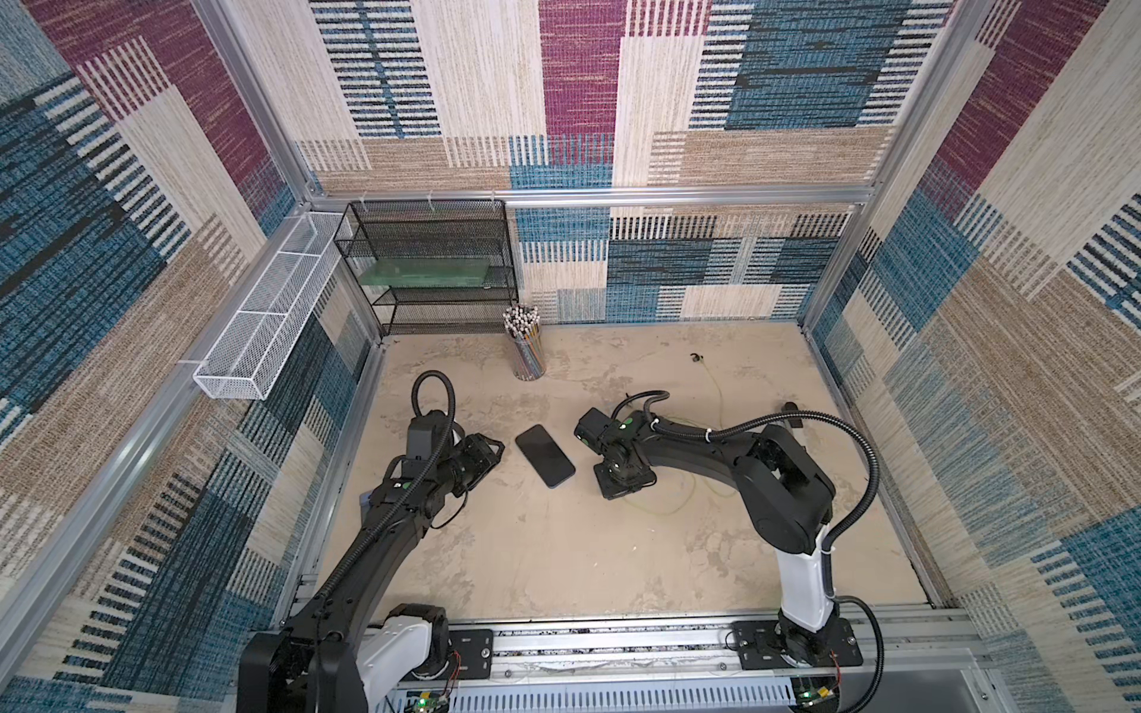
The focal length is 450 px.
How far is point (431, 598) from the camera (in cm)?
81.1
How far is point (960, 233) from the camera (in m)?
0.769
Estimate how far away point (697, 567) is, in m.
0.844
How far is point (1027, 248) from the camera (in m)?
0.657
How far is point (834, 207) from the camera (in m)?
1.012
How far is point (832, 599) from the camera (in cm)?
61.4
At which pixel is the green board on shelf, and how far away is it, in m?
(393, 273), 0.996 m
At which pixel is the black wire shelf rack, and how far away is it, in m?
(422, 265), 1.075 m
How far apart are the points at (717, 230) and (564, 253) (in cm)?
36.7
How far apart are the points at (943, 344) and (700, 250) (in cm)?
52.3
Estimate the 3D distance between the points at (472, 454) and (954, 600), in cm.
90.2
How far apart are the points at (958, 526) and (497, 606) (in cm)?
82.5
